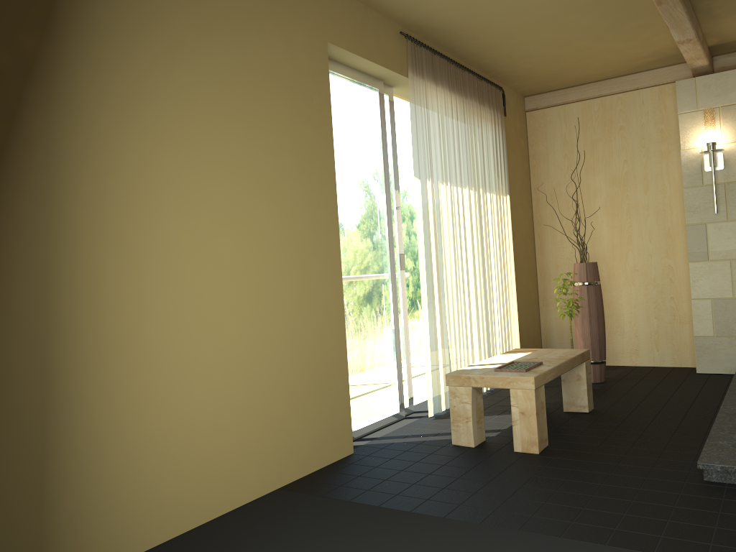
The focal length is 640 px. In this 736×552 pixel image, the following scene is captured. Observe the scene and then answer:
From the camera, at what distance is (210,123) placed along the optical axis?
9.23 feet

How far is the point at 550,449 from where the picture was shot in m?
3.38

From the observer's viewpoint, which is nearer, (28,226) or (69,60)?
(28,226)

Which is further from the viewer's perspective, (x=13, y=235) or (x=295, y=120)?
(x=295, y=120)

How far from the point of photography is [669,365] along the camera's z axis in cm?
567

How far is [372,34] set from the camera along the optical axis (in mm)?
4004

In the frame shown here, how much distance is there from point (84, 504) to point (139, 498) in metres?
0.22

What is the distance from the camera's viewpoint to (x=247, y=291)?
2.94 m

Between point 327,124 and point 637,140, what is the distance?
349 cm

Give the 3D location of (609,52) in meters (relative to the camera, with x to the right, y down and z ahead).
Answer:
(1.95, -1.73, 5.16)

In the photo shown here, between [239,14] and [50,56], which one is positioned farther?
[239,14]

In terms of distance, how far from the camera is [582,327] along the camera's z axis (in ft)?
16.9

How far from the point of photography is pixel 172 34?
2670 millimetres

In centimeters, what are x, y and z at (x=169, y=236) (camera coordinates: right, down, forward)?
(-81, -12, 259)

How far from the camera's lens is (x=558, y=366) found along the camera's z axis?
3656 millimetres

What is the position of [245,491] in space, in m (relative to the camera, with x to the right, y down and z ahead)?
(-0.55, 1.01, 2.85)

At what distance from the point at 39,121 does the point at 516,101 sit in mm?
4841

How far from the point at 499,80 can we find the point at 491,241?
1.54 meters

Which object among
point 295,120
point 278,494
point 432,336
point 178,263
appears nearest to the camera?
point 178,263

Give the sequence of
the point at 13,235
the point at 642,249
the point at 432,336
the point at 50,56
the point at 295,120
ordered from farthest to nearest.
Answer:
the point at 642,249 → the point at 432,336 → the point at 295,120 → the point at 50,56 → the point at 13,235

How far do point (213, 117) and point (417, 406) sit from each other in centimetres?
273

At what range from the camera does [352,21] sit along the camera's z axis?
3.82 meters

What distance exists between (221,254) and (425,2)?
2.21m
